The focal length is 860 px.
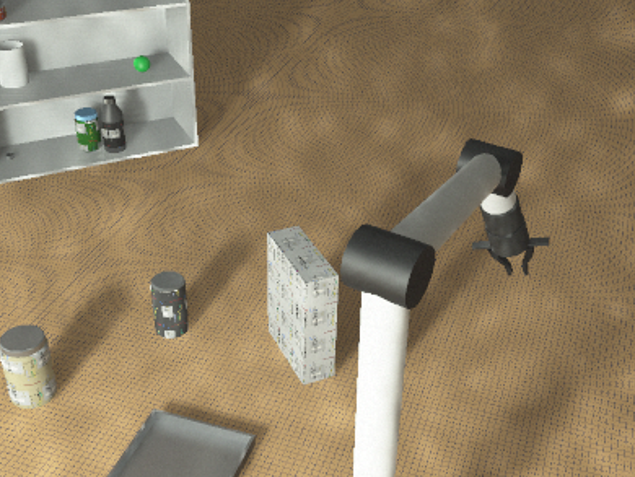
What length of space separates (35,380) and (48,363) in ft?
0.114

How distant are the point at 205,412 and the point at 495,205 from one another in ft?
2.141

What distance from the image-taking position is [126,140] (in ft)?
7.770

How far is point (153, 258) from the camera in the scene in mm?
1913

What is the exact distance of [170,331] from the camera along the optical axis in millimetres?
1666

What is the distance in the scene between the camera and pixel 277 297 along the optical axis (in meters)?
1.607

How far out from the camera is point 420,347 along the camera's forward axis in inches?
65.98

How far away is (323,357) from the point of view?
5.124 ft

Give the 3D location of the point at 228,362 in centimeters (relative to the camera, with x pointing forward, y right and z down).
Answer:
(162.7, -16.8, 23.6)

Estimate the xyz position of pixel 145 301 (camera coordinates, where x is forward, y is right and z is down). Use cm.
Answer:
(177.8, -35.6, 13.2)

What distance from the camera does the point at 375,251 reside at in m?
0.811

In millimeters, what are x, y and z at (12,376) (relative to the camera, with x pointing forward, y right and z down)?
(1467, -522, 237)

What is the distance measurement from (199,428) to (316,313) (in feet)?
0.929

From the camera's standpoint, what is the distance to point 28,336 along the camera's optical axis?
4.828 ft

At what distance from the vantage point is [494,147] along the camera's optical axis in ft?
3.792

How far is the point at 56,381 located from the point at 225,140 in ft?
3.321
